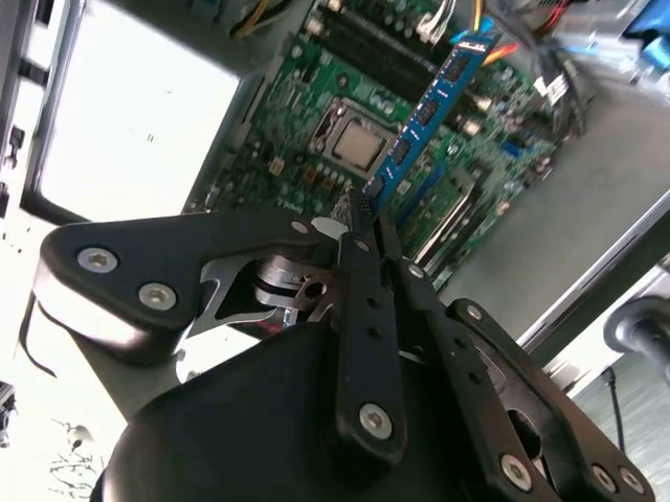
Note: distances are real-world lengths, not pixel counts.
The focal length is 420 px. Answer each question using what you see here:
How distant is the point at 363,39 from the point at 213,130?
0.164m

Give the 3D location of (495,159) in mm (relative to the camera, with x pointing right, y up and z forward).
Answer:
(146, 80, 373)

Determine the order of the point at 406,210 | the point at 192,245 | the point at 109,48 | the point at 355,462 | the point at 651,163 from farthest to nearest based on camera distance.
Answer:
1. the point at 406,210
2. the point at 651,163
3. the point at 109,48
4. the point at 192,245
5. the point at 355,462

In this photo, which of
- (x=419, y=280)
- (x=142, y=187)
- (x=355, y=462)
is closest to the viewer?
(x=355, y=462)

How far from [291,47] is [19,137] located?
0.666 feet

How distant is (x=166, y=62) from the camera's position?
0.664 feet

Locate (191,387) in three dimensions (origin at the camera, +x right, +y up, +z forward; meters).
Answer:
(-0.023, -0.022, 0.066)

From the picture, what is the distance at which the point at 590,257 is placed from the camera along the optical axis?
28.3 centimetres

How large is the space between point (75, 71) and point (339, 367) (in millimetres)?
213

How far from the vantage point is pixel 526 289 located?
0.331 m

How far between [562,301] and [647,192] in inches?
3.62

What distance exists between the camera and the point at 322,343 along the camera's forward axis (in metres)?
0.088

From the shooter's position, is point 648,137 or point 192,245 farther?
point 648,137

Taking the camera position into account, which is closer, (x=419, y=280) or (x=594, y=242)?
(x=419, y=280)

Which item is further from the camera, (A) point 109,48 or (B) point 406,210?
(B) point 406,210

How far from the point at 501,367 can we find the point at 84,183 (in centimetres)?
23.2

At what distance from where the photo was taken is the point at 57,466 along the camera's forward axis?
5.373 feet

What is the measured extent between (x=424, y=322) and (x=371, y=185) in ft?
0.272

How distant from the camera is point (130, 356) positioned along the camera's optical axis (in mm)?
73

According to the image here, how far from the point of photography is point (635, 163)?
0.290m

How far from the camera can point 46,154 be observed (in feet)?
0.731

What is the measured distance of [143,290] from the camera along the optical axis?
0.075 meters

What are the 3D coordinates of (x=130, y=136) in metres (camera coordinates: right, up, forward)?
(-0.108, 0.059, 0.220)
